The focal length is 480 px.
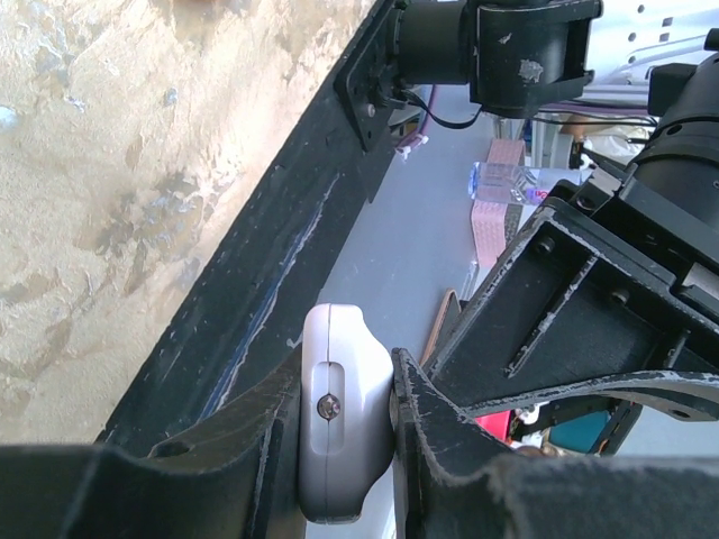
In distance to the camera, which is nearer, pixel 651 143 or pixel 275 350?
pixel 651 143

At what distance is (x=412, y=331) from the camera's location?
58.5cm

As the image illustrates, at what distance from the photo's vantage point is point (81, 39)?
17.5cm

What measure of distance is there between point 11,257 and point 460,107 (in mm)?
542

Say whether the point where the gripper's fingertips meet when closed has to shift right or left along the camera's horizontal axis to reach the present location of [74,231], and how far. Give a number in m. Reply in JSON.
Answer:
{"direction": "left", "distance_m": 0.105}

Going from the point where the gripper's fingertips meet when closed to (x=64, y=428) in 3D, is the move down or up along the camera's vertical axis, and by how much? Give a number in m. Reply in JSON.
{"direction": "down", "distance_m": 0.037}

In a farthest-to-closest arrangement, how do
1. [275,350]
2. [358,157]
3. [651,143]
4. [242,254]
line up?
[358,157] → [275,350] → [242,254] → [651,143]

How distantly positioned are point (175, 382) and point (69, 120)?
130 millimetres

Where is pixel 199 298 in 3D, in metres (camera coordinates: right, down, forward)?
(-0.082, 0.015, 0.251)

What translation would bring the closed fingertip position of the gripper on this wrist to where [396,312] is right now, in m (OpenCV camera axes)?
(0.041, 0.021, 0.374)

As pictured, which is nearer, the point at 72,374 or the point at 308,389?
the point at 308,389

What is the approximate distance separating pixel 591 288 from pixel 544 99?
228 mm

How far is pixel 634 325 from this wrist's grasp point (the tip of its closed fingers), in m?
0.095

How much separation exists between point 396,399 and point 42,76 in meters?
0.160

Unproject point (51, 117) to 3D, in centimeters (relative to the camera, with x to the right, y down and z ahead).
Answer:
(-10.6, -5.3, 17.1)

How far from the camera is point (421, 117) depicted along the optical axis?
0.468 m

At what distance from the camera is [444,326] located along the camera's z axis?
68.4 cm

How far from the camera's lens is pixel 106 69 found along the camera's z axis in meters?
0.185

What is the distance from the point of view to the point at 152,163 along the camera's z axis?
21.1cm

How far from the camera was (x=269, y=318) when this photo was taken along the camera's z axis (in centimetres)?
30.8

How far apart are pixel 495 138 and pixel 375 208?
0.499m

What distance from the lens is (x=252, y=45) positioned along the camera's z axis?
0.835ft

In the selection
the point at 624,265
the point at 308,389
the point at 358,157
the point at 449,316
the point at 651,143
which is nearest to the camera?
the point at 308,389

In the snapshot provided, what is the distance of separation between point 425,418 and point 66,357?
0.161 metres

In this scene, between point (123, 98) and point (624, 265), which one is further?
point (123, 98)

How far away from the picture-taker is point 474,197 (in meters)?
0.751

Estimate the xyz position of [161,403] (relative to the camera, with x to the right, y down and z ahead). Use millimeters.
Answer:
(-96, 65, 238)
